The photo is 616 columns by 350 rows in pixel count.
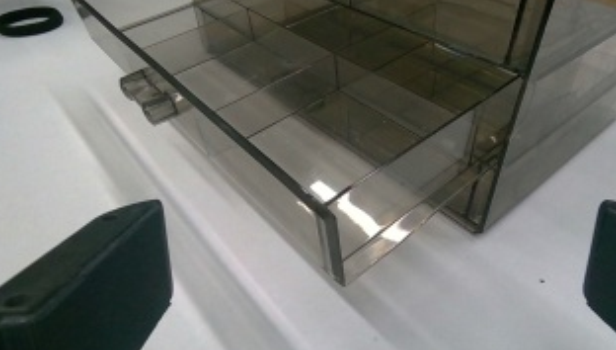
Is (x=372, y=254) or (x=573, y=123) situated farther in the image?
(x=573, y=123)

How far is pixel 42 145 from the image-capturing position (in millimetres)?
240

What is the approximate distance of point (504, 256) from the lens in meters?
0.16

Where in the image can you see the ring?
[28,18]

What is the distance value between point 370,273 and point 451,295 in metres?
0.03

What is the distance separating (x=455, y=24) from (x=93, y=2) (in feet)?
0.67

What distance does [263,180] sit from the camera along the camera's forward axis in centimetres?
12.7

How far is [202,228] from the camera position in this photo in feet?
0.61

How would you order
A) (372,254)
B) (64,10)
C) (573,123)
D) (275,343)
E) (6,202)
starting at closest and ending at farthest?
(372,254), (275,343), (573,123), (6,202), (64,10)

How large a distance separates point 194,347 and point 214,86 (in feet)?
0.57

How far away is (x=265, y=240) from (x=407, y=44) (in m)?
0.10

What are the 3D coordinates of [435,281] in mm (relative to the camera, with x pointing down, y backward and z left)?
(40, -155, -48)

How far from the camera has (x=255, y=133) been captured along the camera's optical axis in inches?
9.24

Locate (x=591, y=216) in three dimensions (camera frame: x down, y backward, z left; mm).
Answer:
(18, -173, -121)

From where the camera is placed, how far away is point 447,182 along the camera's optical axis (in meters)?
0.14

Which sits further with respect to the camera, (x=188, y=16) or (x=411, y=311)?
(x=188, y=16)

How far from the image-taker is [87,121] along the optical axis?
0.839 ft

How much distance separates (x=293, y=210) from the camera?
0.389 ft
